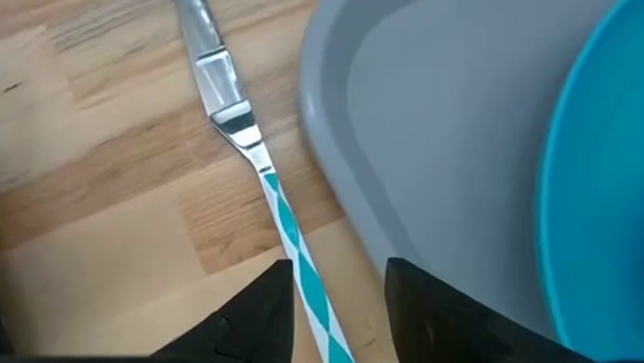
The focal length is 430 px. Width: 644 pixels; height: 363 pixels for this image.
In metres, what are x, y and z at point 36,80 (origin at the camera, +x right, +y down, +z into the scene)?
(-0.128, -0.045, 0.186)

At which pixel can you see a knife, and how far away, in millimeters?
(233, 95), 189 millimeters

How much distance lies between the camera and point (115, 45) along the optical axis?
0.19m

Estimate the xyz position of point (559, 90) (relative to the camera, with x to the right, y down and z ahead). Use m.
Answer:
(0.106, -0.041, 0.196)

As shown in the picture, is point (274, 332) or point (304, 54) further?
point (304, 54)

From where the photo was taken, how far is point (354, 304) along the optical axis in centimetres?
18.4

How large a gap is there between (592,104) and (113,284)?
8.45 inches

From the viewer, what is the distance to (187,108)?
0.621 feet

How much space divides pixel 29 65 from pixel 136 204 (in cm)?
7.9

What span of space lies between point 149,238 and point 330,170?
0.279 feet

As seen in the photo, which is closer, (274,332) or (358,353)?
(274,332)

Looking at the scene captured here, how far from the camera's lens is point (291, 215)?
0.18 metres

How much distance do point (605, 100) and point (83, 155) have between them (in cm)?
22.4

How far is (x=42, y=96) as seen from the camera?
186 millimetres

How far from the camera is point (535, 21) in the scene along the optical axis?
0.20 metres

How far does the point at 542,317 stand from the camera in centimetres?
18.5

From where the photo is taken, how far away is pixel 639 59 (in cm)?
18.5

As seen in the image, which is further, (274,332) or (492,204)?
(492,204)
